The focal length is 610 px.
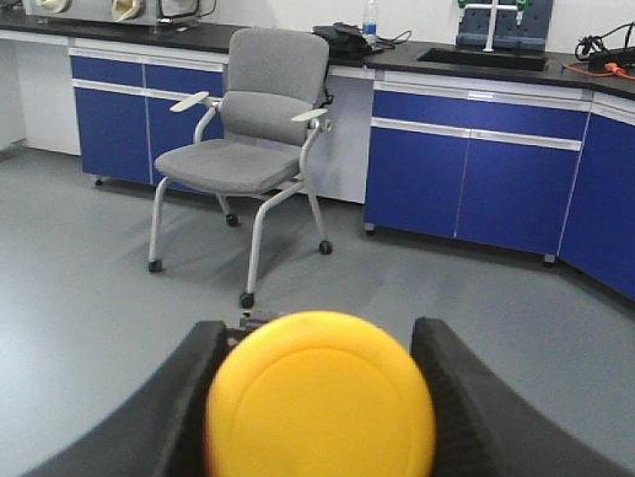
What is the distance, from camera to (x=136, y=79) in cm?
273.2

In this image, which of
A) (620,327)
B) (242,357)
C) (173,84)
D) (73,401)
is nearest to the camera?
(242,357)

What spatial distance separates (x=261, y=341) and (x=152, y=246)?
228.7 cm

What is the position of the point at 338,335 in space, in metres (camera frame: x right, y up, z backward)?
(0.003, -0.015, -0.099)

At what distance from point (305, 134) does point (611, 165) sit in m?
1.10

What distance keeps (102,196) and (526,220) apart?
6.294 feet

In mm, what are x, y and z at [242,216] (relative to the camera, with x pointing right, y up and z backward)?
(-345, 100, -2805)

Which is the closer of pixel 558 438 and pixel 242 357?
pixel 558 438

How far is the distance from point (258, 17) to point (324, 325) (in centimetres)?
332.2

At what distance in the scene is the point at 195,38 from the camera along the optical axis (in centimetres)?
273.8

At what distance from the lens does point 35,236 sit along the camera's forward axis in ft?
8.19

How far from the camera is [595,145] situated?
2.18m

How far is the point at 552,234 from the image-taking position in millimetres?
2407

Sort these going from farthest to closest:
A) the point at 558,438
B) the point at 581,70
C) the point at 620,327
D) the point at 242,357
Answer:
1. the point at 581,70
2. the point at 620,327
3. the point at 242,357
4. the point at 558,438

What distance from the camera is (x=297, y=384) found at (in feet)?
0.31

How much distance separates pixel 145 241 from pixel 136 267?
22.2cm

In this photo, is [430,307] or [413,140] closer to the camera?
[430,307]

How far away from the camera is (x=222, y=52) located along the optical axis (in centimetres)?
254.3

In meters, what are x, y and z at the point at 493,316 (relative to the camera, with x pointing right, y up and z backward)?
(0.611, -0.271, -2.138)

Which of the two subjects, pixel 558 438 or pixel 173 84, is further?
pixel 173 84

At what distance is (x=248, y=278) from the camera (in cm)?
212.3

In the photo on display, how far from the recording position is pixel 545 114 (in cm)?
223.0

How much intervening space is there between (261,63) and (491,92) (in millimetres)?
893
